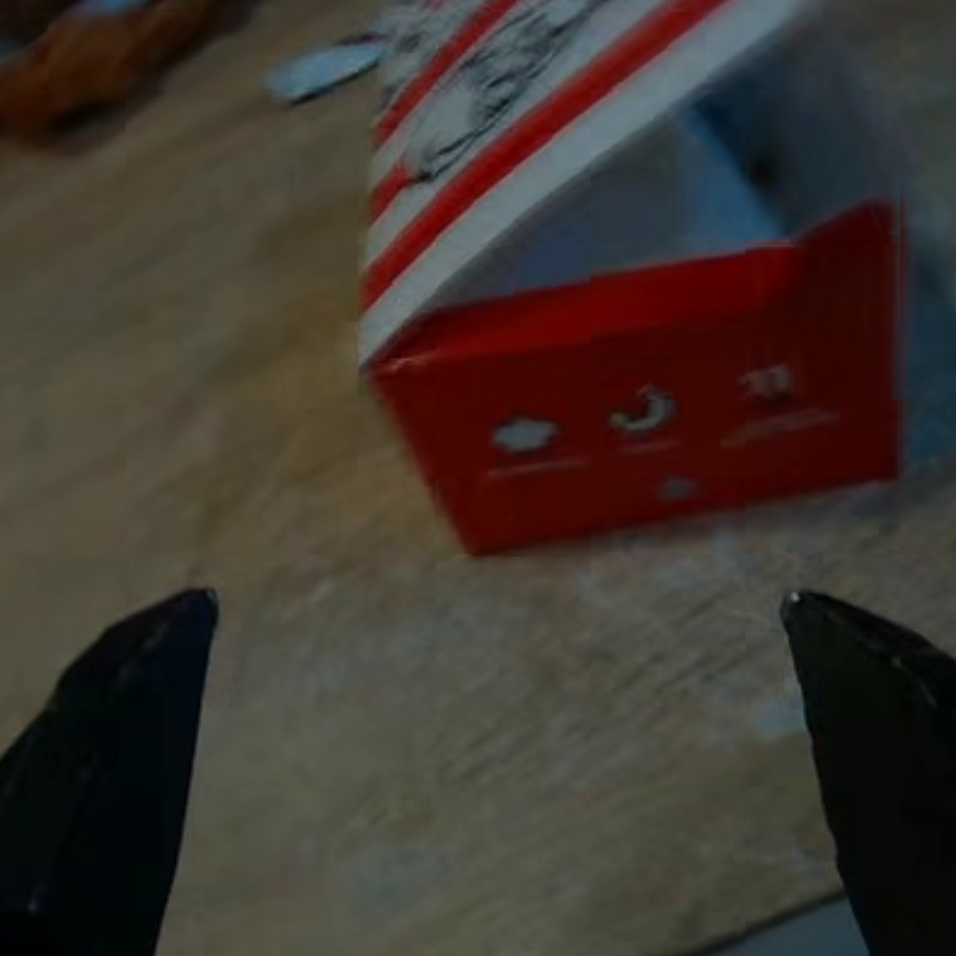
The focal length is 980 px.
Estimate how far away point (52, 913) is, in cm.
6.8
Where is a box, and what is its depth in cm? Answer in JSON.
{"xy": [637, 231], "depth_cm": 19.0}
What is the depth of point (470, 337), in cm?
20.2
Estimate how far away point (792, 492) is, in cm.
23.5
